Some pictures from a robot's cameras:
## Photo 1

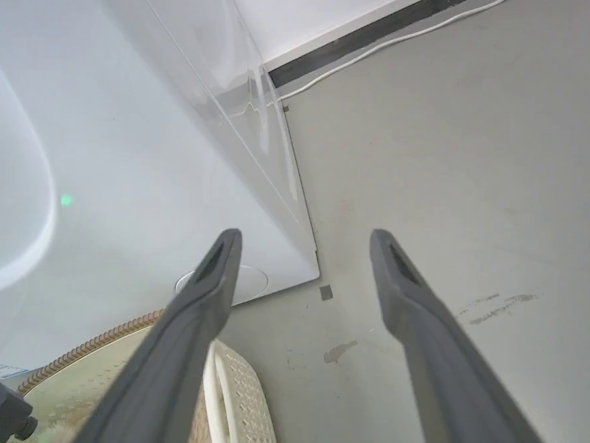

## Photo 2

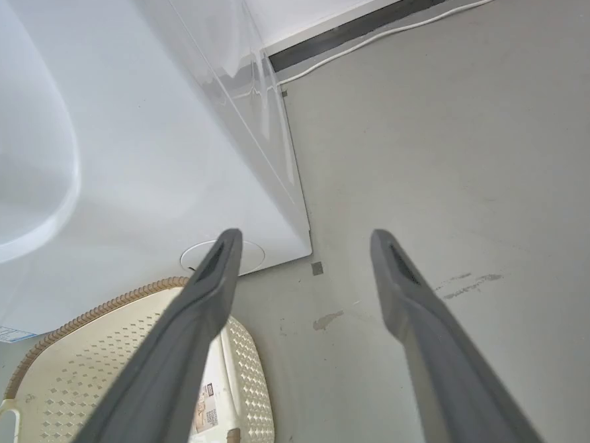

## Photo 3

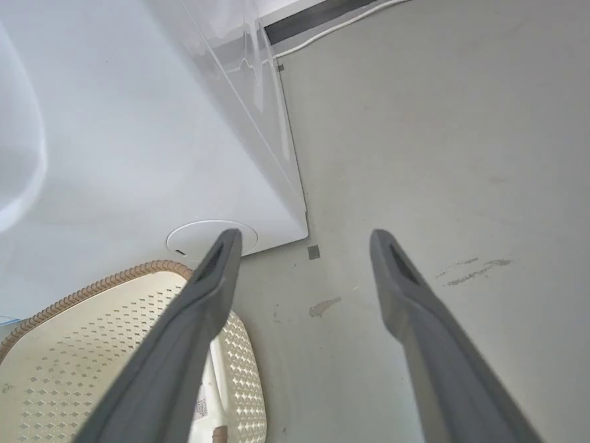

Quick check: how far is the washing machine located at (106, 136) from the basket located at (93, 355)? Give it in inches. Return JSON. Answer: {"value_in": 13}
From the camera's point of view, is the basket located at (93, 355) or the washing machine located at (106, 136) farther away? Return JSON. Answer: {"value": "basket"}
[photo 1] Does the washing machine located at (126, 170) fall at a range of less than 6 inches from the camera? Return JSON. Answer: {"value": false}
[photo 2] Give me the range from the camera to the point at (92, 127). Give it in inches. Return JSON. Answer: {"value_in": 10}
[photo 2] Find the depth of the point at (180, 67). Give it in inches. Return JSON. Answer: {"value_in": 9}
